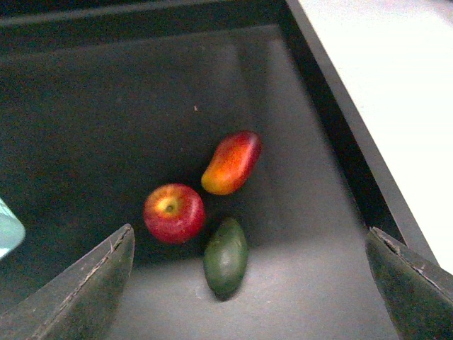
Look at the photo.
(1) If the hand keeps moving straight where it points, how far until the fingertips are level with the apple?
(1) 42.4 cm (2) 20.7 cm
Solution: (2)
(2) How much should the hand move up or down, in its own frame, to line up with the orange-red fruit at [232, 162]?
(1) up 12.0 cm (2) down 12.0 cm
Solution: (2)
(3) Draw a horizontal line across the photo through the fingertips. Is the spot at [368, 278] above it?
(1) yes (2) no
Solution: (2)
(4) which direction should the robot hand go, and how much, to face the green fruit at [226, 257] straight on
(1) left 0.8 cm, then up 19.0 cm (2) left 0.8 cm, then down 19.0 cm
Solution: (2)
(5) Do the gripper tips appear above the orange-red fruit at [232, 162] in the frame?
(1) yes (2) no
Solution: (2)
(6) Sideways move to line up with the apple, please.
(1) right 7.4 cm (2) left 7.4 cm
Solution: (2)
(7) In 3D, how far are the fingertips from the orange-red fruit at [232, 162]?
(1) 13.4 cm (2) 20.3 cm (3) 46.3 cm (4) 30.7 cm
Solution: (4)
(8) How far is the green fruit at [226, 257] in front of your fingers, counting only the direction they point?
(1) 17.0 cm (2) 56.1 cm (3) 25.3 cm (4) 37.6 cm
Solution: (1)
